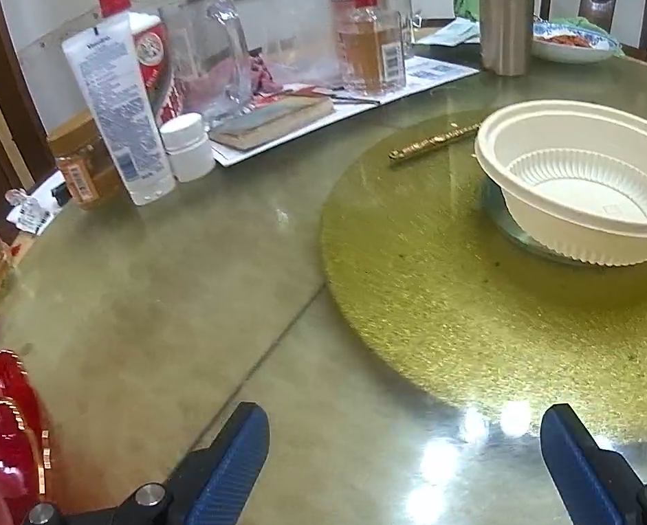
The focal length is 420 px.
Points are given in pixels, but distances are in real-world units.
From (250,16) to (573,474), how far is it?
159.2 cm

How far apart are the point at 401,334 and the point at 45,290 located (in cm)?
32.4

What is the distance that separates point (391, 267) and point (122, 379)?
180 millimetres

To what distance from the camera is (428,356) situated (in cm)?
18.5

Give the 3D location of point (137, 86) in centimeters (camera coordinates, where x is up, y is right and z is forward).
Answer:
(13.5, -14.9, 28.7)

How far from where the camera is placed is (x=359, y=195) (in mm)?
290

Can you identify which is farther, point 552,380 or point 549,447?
point 552,380

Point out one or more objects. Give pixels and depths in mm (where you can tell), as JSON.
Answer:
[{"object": "round gold mat", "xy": [546, 330], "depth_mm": 180}, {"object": "white bowl", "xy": [599, 187], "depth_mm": 239}, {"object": "red plate", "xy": [7, 435]}]

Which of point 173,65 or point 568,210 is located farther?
point 173,65

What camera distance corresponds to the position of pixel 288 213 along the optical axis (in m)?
0.33

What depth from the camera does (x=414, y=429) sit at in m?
0.18

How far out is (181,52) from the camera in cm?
36.7

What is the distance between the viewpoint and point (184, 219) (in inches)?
13.83

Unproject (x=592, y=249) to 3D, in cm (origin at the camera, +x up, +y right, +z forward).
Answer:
(0.8, 12.7, 17.3)

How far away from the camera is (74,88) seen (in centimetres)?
142.3

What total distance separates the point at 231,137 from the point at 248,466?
320mm

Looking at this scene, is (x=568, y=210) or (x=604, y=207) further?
(x=604, y=207)

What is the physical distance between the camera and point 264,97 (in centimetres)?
48.4
